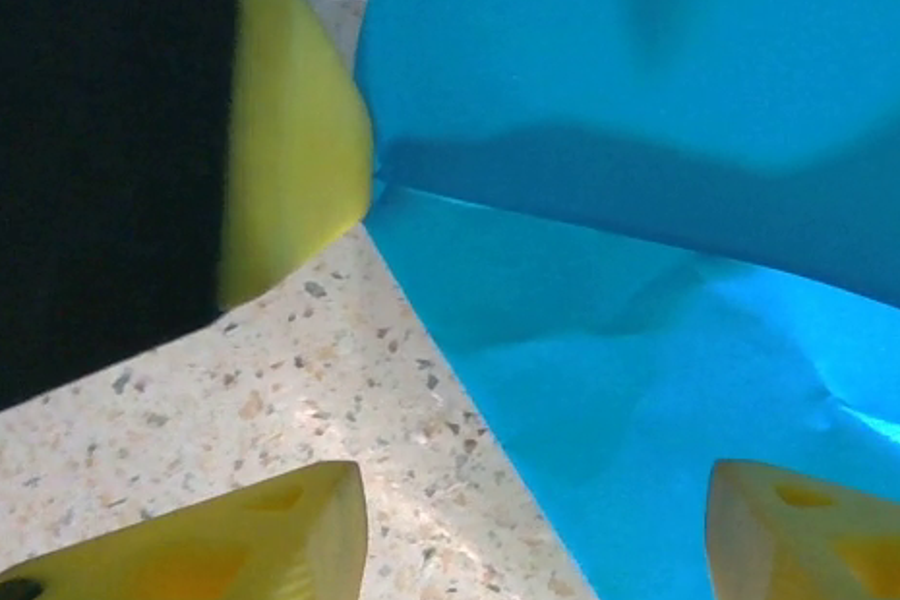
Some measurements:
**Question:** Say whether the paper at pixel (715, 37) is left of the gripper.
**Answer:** No

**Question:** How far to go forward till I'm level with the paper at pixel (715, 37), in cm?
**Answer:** Still 6.4 centimeters.

